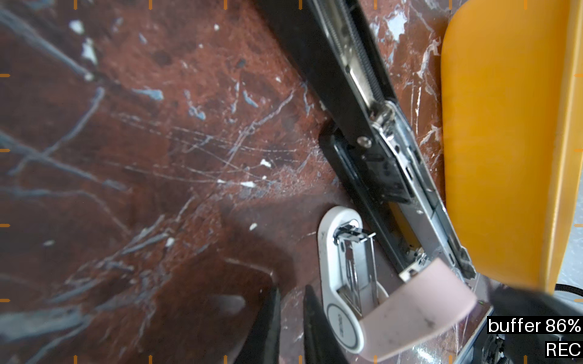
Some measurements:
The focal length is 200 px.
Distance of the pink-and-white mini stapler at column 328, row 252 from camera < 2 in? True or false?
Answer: False
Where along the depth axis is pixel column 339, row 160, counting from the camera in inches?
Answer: 4.0 in
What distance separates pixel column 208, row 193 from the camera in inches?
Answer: 3.0 in
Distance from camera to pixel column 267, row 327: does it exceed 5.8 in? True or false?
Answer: False
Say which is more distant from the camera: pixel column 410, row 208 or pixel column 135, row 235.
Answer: Pixel column 410, row 208
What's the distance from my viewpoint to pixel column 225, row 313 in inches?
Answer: 3.3 in
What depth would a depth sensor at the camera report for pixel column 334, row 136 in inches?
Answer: 3.8 in
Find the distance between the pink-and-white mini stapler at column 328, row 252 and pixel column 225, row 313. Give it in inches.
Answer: 2.1 in
